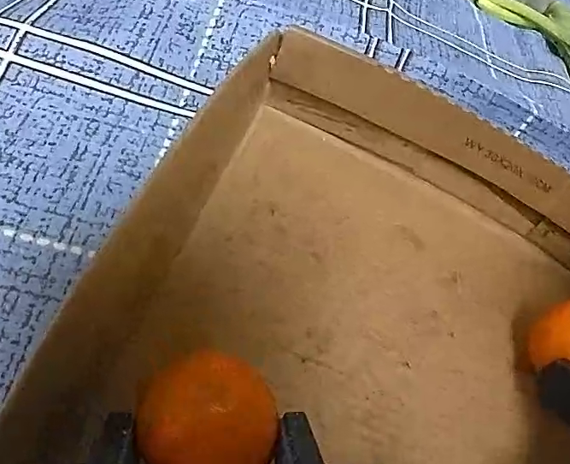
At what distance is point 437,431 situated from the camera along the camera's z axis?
149 mm

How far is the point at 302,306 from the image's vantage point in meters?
0.159

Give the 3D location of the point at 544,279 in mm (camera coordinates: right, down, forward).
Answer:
(112, 17, 204)

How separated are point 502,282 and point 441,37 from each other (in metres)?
0.173

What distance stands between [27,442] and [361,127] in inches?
6.32

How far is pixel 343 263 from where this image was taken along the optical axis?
0.174m

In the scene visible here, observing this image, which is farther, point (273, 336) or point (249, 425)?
point (273, 336)

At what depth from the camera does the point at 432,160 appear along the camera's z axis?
204mm

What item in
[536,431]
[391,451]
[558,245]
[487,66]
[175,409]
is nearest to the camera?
[175,409]

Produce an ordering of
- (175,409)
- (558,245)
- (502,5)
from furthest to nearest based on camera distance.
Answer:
(502,5)
(558,245)
(175,409)

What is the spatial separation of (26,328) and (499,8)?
0.380 m

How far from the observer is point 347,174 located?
19.9 cm

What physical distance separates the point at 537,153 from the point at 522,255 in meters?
0.045

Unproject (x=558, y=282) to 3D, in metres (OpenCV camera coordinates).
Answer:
(0.120, 0.019, 0.207)

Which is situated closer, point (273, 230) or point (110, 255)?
point (110, 255)

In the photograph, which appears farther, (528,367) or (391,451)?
(528,367)

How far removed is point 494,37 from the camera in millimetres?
330

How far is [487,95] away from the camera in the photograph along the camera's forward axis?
0.233 meters

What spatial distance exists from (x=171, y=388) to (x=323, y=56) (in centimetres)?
13.2

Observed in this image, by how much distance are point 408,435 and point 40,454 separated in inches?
4.06

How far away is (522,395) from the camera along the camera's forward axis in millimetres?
167

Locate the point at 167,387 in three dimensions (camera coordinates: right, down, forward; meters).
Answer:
(-0.025, 0.033, 0.106)

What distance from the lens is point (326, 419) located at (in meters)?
0.140
